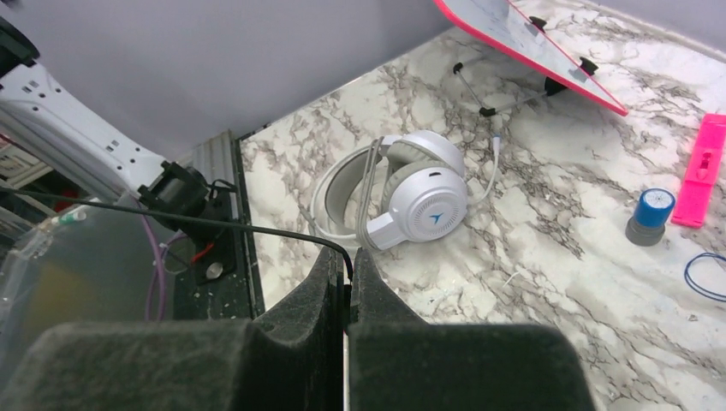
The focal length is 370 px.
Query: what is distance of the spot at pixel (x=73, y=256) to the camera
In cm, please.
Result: Its depth is about 75.2 centimetres.
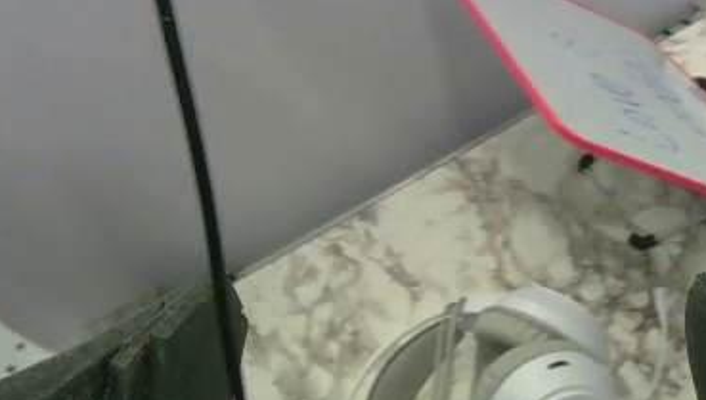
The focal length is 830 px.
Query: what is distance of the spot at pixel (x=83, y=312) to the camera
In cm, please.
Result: Its depth is about 100.9 centimetres.
